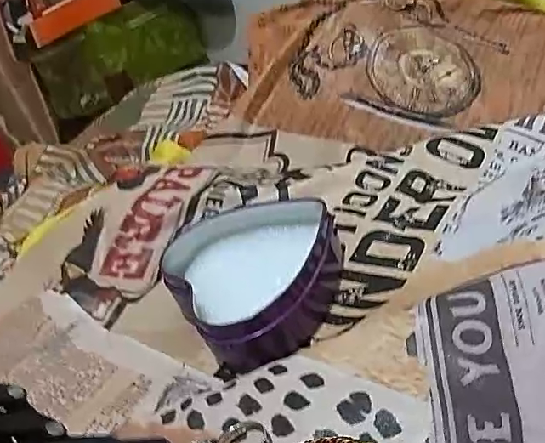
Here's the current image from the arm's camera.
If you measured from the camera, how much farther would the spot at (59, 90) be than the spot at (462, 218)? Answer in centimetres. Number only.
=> 142.9
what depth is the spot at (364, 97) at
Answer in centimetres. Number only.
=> 55.3
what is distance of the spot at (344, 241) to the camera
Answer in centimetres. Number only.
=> 31.4
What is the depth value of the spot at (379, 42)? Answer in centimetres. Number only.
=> 58.3
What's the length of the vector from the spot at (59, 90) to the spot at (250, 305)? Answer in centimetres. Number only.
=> 173.2
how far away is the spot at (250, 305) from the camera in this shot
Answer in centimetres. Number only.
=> 25.9
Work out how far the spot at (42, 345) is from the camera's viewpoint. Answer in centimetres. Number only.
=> 31.4
